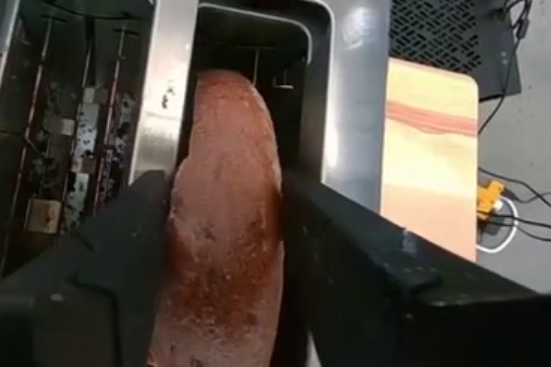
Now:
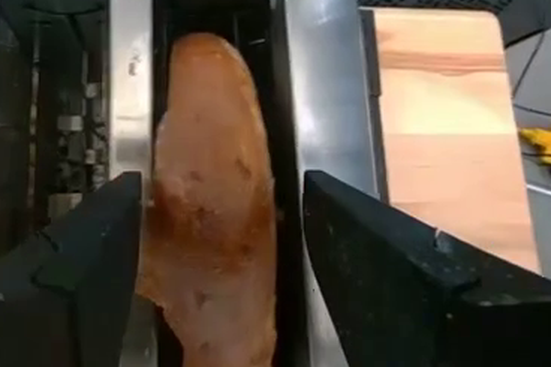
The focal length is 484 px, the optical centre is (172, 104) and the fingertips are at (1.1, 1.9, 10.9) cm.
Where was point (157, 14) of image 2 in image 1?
[194, 43]
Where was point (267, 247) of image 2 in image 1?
[273, 319]
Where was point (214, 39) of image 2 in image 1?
[243, 82]
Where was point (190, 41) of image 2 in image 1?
[220, 78]
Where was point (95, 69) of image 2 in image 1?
[95, 73]
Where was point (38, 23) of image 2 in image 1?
[51, 18]
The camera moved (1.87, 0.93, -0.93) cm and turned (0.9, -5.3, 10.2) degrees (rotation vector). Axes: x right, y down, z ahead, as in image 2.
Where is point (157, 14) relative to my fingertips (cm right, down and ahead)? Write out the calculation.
In image 1: (194, 43)
Lens distortion: small
Corrected for the turn = (194, 43) rotated by (-0.9, 5.3, -10.2) degrees = (228, 43)
Shift in x = 228 - 157 = 71 px
Pixels from centre = 228 - 172 = 56 px
Depth = (focal length · move right - pixels from centre · move ahead) / shift = (484 · 1.87 - 56 · (-0.93)) / 71 = (905.08 - (-52.08)) / 71 = 957.16 / 71 = 13.5 cm
Right of the camera = (x - centre x) · depth / focal length = (157 - 172) · 13.5 / 484 = -0.4 cm
Down from the camera = (y - centre y) · depth / focal length = (14 - 104) · 13.5 / 484 = -2.5 cm
From the fingertips = (right, down, depth) - fingertips = (-0.4, -2.5, 13.5) - (1.1, 1.9, 10.9) = (-1.5, -4.4, 2.6) cm
Would closing now pinch that exact spot? no
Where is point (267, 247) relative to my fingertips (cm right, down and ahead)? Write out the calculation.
In image 1: (273, 319)
Lens distortion: small
Corrected for the turn = (273, 319) rotated by (-0.9, 5.3, -10.2) degrees = (360, 308)
Shift in x = 360 - 267 = 93 px
Pixels from centre = 360 - 172 = 188 px
Depth = (focal length · move right - pixels from centre · move ahead) / shift = (484 · 1.87 - 188 · (-0.93)) / 93 = (905.08 - (-174.84)) / 93 = 1079.92 / 93 = 11.6 cm
Right of the camera = (x - centre x) · depth / focal length = (267 - 172) · 11.6 / 484 = 2.3 cm
Down from the camera = (y - centre y) · depth / focal length = (247 - 104) · 11.6 / 484 = 3.4 cm
From the fingertips = (right, down, depth) - fingertips = (2.3, 3.4, 11.6) - (1.1, 1.9, 10.9) = (1.2, 1.5, 0.7) cm
Would closing now pinch that exact spot? maybe
